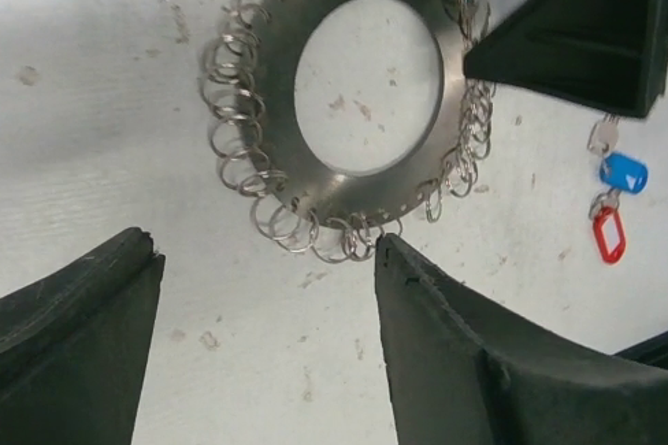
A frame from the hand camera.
Is the robot hand farther left than the red tag @ (611, 232)?
Answer:
yes
In which horizontal direction in the image should the gripper be moved to increase its clearance from the blue tag @ (622, 170)?
Answer:
left
